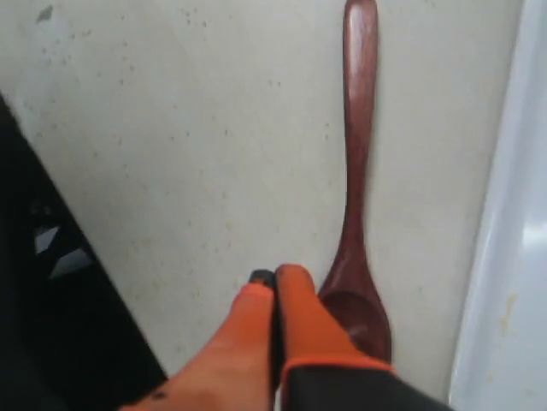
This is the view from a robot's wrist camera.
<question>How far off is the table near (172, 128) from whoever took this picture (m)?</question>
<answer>0.215 m</answer>
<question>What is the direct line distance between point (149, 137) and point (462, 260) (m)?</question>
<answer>0.163 m</answer>
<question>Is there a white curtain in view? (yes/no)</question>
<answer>no</answer>
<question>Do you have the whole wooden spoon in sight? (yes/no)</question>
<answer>yes</answer>
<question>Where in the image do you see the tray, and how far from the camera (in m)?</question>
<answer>(513, 214), 0.185 m</answer>
